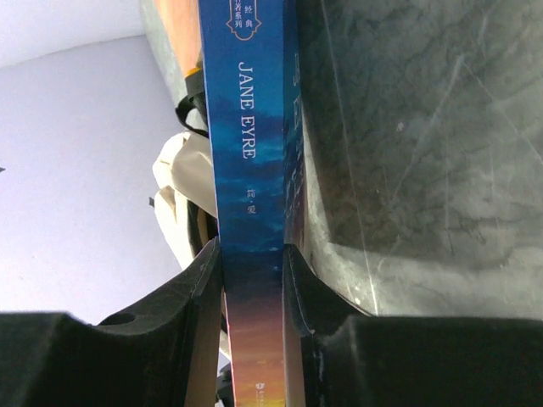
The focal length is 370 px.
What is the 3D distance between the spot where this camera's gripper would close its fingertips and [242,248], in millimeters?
14

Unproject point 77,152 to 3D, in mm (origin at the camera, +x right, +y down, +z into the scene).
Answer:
(-446, -118, 839)

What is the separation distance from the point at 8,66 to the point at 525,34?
99.9 centimetres

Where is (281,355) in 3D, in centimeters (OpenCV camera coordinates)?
(0.4, 6.5, 15.8)

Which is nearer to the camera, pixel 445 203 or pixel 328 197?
pixel 445 203

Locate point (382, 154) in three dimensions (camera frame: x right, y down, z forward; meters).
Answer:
(0.058, -0.026, 0.194)

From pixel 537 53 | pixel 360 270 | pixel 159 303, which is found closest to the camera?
pixel 159 303

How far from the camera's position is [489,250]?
0.151 metres

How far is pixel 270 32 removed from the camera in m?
0.105

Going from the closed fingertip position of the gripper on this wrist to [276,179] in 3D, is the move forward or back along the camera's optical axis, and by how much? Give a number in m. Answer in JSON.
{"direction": "back", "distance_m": 0.024}

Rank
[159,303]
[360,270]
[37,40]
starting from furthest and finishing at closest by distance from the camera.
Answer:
[37,40] → [360,270] → [159,303]

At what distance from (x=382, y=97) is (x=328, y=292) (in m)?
0.118

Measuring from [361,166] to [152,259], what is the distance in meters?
0.750

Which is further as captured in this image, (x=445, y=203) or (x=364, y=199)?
(x=364, y=199)

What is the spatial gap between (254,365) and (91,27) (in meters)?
0.864

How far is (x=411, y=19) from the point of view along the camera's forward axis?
0.142m

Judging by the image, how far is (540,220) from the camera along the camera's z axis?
125 millimetres

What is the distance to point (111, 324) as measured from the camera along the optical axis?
6.6cm

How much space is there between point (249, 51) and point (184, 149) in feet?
0.945

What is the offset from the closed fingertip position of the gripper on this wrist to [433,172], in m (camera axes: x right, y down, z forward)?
(0.079, -0.032, 0.015)

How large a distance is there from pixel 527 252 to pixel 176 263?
827 mm

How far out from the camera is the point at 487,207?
14.4 centimetres

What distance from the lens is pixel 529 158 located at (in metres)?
0.120

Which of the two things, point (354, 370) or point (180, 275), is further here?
point (180, 275)

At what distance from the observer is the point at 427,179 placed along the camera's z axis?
0.169 meters

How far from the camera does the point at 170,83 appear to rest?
0.779 metres

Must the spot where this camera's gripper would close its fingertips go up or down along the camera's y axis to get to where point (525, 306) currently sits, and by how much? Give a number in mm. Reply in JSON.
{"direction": "down", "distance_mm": 23}
